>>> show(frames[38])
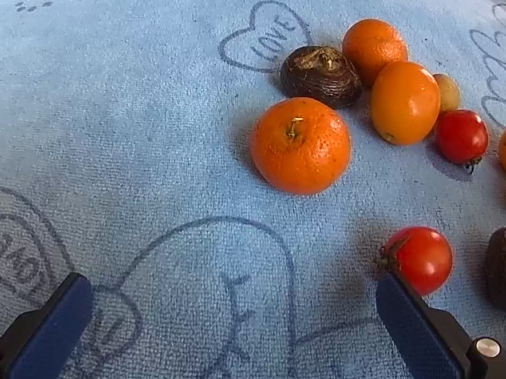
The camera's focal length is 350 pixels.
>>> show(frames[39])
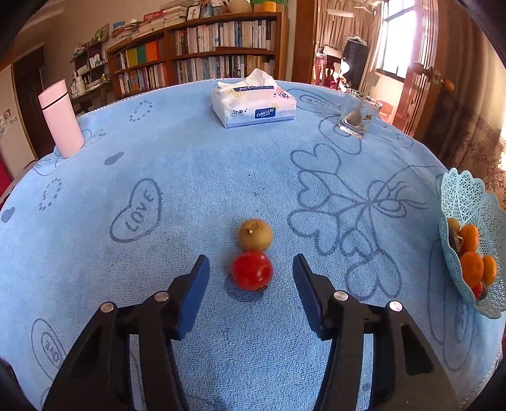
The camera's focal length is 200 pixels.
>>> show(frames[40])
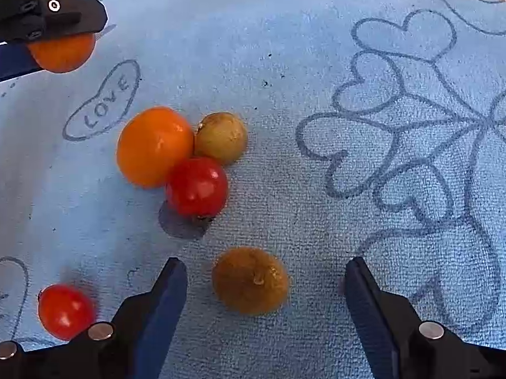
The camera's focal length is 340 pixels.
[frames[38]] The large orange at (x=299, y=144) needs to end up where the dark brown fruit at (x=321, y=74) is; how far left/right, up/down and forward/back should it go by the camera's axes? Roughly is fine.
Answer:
Right by 19 millimeters, up by 37 millimeters, forward by 38 millimeters
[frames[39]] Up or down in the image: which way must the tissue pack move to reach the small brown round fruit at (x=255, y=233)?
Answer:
Down
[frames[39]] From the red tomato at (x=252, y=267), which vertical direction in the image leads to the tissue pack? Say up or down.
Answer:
Up
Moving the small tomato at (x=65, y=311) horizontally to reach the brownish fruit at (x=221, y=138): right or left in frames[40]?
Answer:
Right
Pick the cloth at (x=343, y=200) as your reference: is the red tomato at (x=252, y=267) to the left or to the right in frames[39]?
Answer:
Left
